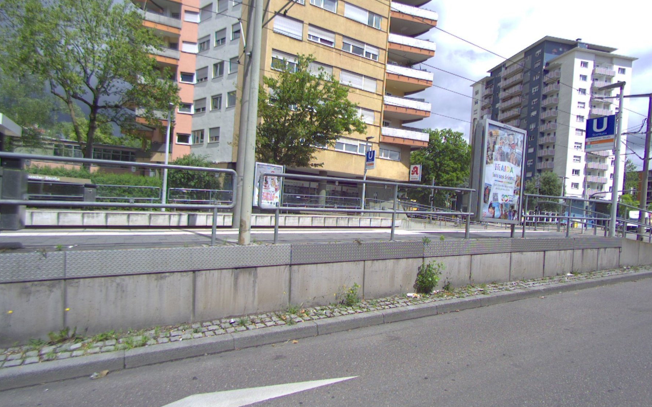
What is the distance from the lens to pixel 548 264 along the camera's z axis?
791 cm

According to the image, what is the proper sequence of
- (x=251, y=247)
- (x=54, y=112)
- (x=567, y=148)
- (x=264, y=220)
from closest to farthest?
(x=251, y=247)
(x=264, y=220)
(x=54, y=112)
(x=567, y=148)

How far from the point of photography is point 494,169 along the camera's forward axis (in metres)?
6.98

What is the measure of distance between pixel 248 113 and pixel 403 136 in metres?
30.4

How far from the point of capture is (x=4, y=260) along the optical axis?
3281mm

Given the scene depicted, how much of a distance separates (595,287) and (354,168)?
25.1 metres

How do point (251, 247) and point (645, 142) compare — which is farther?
point (645, 142)

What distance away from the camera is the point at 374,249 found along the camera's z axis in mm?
5377

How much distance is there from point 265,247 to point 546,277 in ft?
20.3

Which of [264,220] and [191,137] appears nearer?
[264,220]

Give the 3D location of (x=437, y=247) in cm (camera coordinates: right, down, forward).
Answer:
(188, 71, 604)

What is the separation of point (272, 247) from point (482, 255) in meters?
4.22

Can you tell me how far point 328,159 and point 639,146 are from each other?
21877 millimetres

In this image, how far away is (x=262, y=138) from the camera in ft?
74.3

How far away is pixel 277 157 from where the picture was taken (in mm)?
25247

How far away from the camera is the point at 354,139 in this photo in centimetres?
3179

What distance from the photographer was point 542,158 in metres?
79.3

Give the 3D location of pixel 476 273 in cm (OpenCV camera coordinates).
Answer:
(282, 126, 665)

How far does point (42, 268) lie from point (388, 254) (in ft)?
13.9

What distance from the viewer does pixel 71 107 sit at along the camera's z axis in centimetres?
3012

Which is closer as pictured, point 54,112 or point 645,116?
point 645,116

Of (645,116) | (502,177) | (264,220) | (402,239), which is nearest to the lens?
(402,239)

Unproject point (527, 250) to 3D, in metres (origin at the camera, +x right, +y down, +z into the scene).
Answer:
(4.23, 0.95, 7.45)
